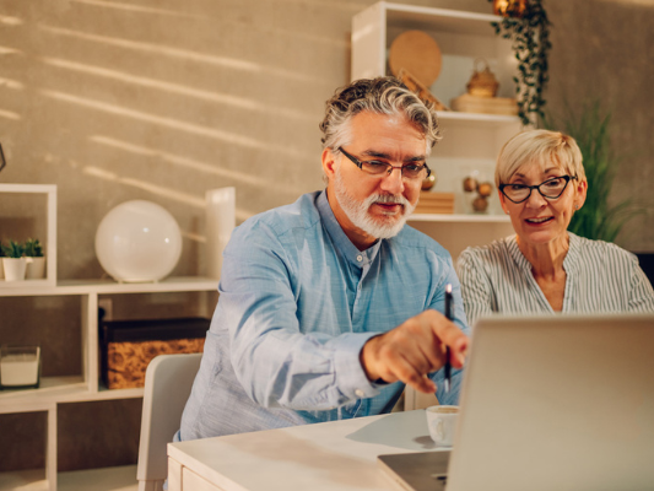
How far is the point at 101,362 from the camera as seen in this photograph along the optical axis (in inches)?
103

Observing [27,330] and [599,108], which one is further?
[599,108]

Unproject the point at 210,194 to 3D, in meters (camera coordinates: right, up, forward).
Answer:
(-0.48, 0.21, 2.82)

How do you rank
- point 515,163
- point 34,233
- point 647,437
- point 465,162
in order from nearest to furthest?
point 647,437
point 515,163
point 34,233
point 465,162

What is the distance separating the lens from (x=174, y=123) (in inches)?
114

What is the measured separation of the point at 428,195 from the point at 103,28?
1507 mm

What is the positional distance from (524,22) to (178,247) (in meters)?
1.81

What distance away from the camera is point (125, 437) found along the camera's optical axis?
9.40 feet

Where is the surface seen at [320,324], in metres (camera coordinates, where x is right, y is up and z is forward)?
(-0.01, -0.16, 1.41)

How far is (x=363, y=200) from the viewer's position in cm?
144

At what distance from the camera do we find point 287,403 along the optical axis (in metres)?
1.05

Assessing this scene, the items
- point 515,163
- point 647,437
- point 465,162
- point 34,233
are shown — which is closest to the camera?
point 647,437

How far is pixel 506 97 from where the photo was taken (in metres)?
3.22

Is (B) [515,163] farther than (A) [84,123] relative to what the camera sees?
No

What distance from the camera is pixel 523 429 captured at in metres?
0.70

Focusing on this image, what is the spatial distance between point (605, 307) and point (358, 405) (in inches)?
33.4

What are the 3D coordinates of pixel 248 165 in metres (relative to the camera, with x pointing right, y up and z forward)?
(-0.35, 0.35, 3.01)

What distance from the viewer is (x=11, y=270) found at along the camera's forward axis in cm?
234

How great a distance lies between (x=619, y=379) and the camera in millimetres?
716

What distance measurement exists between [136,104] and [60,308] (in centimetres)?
89

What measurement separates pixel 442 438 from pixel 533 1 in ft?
9.00

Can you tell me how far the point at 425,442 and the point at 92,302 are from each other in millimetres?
1591

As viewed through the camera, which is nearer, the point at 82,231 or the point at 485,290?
the point at 485,290
